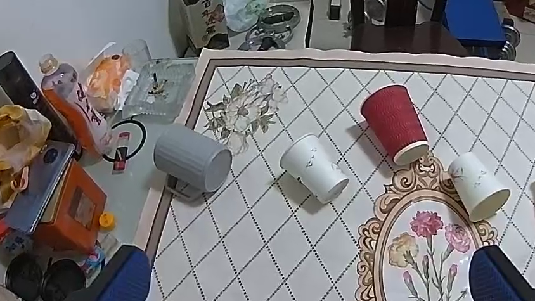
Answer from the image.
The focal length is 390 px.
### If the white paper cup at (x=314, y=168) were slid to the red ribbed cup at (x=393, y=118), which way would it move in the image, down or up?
up

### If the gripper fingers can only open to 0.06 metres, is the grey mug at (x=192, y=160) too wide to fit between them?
yes

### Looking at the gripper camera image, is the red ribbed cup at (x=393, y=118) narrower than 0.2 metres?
yes

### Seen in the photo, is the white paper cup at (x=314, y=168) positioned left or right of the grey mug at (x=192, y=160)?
right

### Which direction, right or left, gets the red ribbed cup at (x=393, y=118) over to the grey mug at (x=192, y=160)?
left

